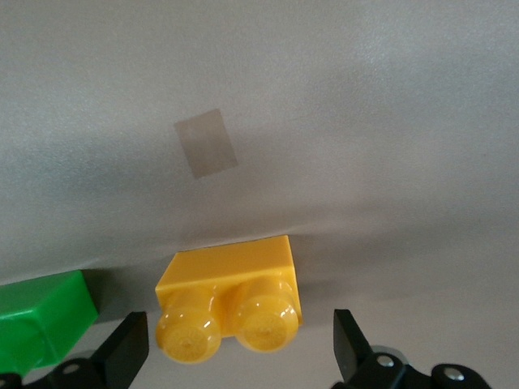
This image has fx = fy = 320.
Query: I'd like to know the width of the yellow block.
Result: About 5.7 centimetres.
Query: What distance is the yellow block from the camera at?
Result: About 13.8 centimetres.
